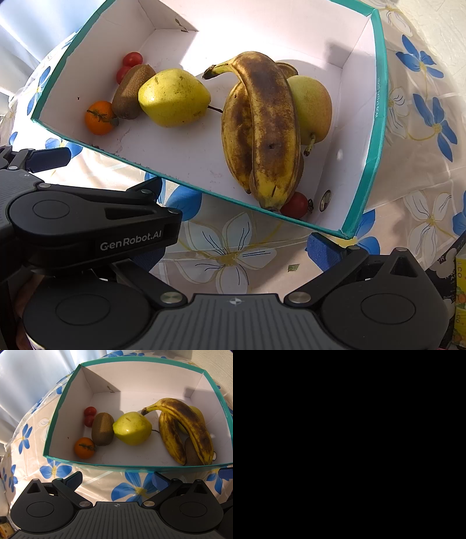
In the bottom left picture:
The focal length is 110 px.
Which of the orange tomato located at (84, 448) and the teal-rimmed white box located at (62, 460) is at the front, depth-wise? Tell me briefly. The nearer one is the teal-rimmed white box.
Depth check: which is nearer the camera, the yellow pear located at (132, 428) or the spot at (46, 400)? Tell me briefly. The yellow pear located at (132, 428), it seems.
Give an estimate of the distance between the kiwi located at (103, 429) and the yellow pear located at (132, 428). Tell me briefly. It's about 56 mm.
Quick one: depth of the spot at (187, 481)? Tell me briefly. 181 mm, roughly.
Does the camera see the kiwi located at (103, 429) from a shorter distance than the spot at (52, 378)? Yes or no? yes
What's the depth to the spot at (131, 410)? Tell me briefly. Somewhere near 243 mm.
